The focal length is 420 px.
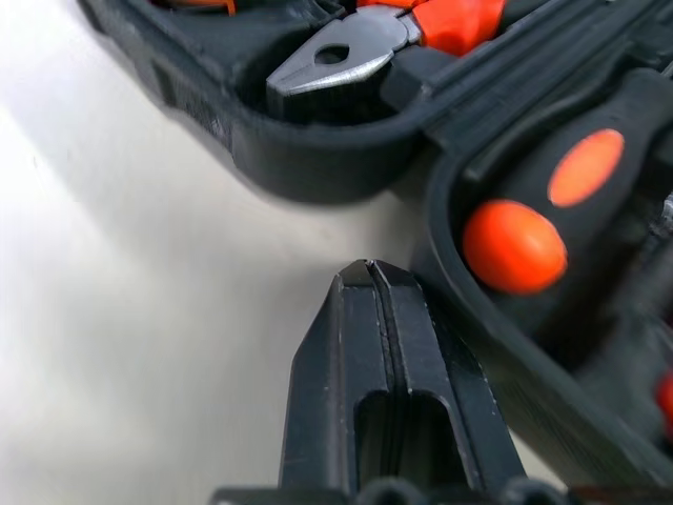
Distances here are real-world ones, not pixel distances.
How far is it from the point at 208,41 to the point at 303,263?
5.8 cm

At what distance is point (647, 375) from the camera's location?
0.087m

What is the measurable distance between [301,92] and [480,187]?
47 millimetres

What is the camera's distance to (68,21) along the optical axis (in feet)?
0.419

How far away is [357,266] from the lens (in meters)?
0.089

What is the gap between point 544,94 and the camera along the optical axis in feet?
0.326

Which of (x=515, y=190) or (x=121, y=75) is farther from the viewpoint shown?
(x=121, y=75)

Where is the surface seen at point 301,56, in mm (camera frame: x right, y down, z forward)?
(-9, -49, 102)

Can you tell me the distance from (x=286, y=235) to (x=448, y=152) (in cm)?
4.5

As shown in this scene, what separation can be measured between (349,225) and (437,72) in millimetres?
43

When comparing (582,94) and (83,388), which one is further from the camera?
(582,94)

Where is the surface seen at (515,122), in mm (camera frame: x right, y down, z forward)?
(41, -30, 95)

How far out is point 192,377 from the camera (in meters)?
0.088

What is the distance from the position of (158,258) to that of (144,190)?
0.020m

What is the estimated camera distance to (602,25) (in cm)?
11.4

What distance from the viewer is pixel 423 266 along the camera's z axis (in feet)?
0.266

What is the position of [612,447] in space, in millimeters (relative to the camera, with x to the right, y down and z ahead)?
(41, 29, 61)

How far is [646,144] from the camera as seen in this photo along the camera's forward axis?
11.0 cm

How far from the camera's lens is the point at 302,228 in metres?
0.109

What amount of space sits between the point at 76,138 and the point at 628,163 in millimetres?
145

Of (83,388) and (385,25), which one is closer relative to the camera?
(83,388)
